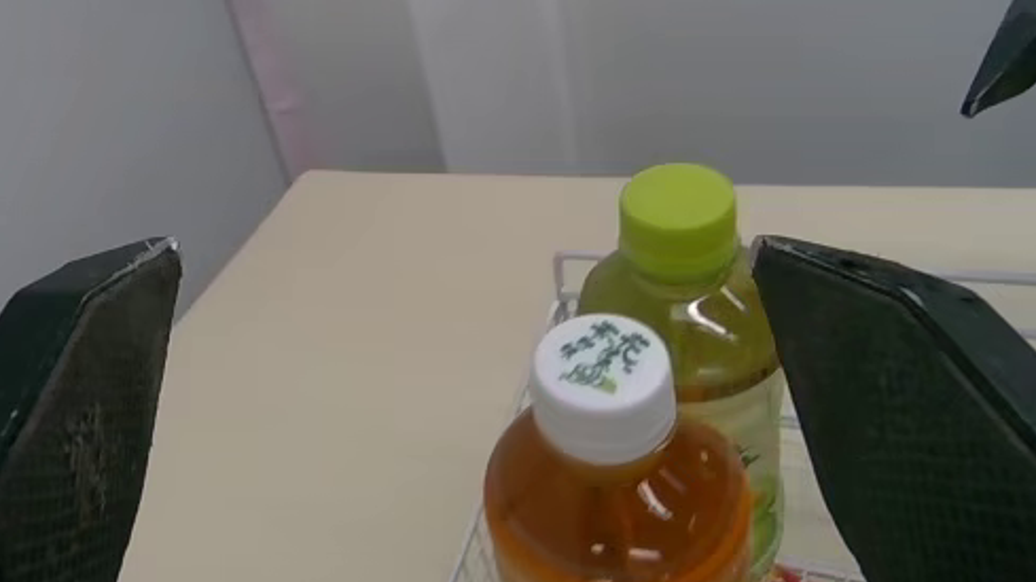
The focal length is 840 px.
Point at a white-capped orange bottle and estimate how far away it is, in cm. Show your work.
Position in the image: (617, 504)
Opposite edges: (486, 502), (748, 502)
Span in pixels = 748 - 486 = 262 px
True span ≈ 6.1 cm
Distance = focal length · true span / span in pixels = 840 · 6.1 / 262 = 19.6 cm
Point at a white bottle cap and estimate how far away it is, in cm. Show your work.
Position in the image: (602, 392)
Opposite edges: (602, 316), (602, 464)
Span in pixels = 464 - 316 = 148 px
True span ≈ 3.2 cm
Distance = focal length · true span / span in pixels = 840 · 3.2 / 148 = 18.2 cm
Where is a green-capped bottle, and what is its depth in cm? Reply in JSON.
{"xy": [679, 271], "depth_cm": 22.2}
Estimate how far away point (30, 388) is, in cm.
6.4
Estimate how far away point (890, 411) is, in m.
0.074
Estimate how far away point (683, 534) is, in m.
0.184
